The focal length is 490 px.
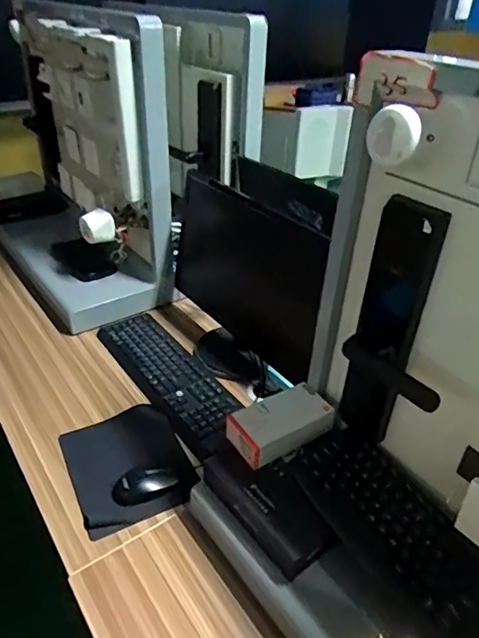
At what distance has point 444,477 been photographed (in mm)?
703

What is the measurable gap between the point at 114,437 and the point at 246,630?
389 millimetres

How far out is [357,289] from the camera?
2.277ft

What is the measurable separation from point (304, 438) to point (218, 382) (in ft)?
1.095

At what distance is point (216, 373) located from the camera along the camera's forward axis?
110.3 cm

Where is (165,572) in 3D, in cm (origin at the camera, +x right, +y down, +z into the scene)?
(-11.3, 39.0, 75.9)

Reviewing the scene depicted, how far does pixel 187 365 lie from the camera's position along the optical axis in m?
1.122

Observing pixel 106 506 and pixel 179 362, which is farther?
pixel 179 362

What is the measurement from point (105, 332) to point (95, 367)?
0.323 ft

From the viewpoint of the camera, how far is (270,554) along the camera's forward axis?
679mm

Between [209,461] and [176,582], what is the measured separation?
0.631 ft

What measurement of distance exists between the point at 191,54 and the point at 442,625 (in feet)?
4.742

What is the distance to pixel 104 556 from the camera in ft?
2.463

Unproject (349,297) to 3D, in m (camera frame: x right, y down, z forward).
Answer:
(0.159, -0.031, 0.715)

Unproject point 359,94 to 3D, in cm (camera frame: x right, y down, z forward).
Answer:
(14.2, -26.7, 58.5)

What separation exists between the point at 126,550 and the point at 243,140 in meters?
1.010

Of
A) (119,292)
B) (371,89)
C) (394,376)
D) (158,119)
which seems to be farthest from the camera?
(119,292)

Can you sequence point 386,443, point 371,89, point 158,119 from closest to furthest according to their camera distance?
point 371,89 < point 386,443 < point 158,119

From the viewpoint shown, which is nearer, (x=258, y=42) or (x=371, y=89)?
(x=371, y=89)

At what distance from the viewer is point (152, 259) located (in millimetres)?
1315

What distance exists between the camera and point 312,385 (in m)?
0.831

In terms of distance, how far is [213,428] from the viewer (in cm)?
93.9

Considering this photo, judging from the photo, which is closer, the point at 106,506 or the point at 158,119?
the point at 106,506
